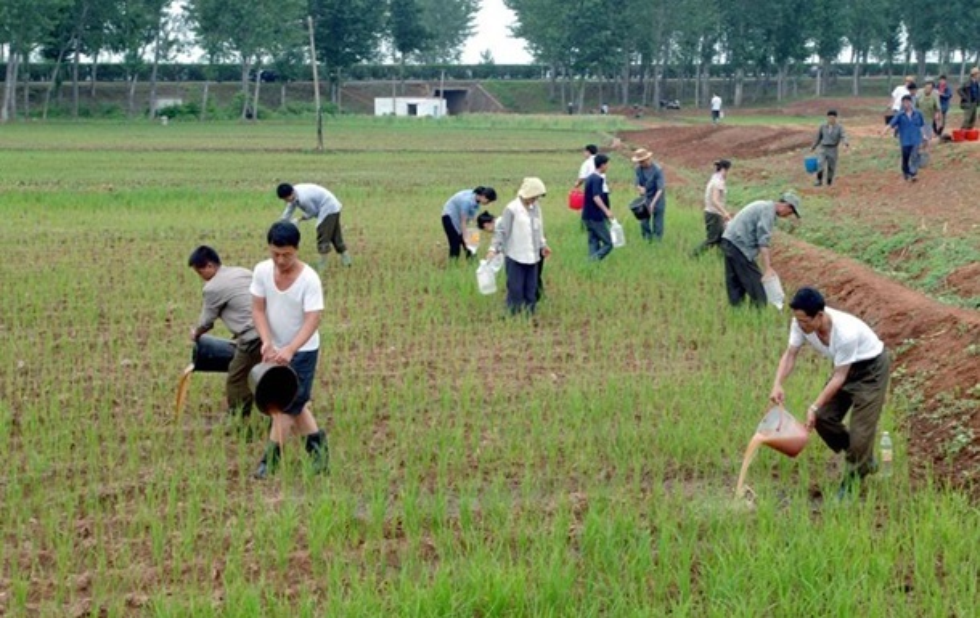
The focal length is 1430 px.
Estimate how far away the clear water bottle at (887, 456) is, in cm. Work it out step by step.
Opposite edges: (886, 430), (886, 477)
True size: about 25.7 cm
Size in the image = 477 - 430 = 47 px
Depth = focal length * true size / size in the image = 1430 * 25.7 / 47 = 781.9 cm
